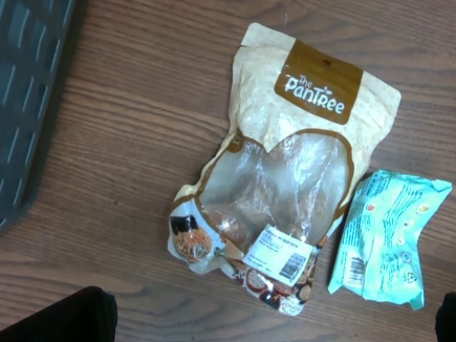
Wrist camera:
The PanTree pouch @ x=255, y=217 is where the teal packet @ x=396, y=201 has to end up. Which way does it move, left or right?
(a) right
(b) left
b
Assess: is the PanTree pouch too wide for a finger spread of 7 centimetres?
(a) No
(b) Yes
b
